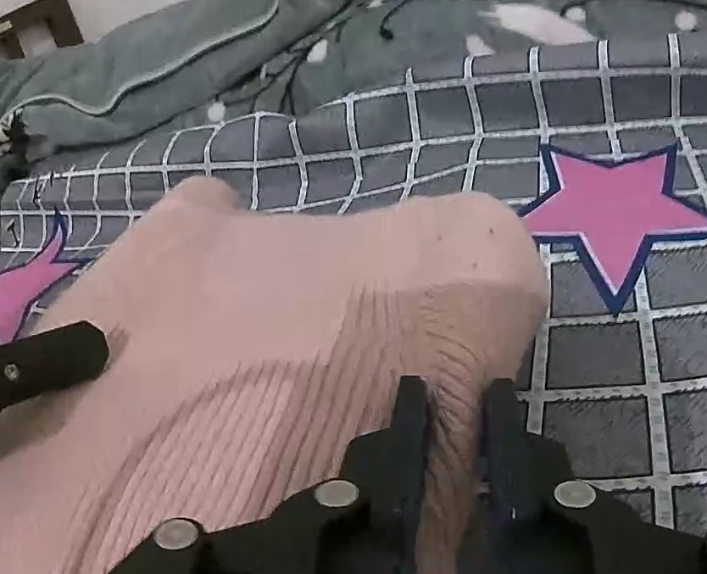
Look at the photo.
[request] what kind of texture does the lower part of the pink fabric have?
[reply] ribbed, with lots of thin lines
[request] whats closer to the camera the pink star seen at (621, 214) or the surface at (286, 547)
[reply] The surface at (286, 547)
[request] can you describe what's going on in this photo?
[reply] a black gripper is closing in on a piece of pink fabric that looks like a knit garment, lying on a bed or similar soft surface. the fabric's edge sits between the gripper's jaws, and another dark rod-like part pokes in from the left. behind it there's some bunched-up grey-green bedding.
